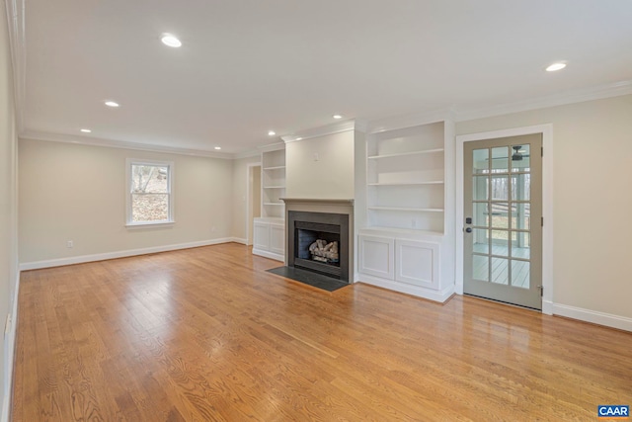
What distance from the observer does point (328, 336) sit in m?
2.79

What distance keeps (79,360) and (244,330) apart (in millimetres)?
1364

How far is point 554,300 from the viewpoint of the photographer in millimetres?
3271

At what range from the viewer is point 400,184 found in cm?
426

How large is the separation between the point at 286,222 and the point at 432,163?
9.25 feet

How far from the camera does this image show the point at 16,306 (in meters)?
3.34

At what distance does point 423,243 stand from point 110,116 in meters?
4.80

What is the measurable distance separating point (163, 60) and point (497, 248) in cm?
424

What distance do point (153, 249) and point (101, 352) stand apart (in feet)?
14.9

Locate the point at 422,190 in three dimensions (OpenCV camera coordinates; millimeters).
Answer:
(1611, -315, 4285)

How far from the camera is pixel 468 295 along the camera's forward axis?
3.87m

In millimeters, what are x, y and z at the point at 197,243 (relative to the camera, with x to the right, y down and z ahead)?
(-3107, 851, 7371)

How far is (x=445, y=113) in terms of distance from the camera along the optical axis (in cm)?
374

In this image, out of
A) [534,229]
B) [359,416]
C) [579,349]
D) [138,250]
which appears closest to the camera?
[359,416]

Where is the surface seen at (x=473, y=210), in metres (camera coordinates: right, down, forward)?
(2.12, -0.01, 3.81)

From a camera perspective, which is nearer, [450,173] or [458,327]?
[458,327]

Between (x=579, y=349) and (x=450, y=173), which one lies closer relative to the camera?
(x=579, y=349)

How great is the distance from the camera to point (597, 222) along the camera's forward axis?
303 centimetres

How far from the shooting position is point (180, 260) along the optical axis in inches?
233

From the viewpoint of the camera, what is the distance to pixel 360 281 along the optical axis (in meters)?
4.52

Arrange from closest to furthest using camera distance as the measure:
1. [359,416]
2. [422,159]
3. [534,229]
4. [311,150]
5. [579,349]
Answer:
[359,416], [579,349], [534,229], [422,159], [311,150]

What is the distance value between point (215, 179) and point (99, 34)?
228 inches

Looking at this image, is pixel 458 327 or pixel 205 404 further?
pixel 458 327
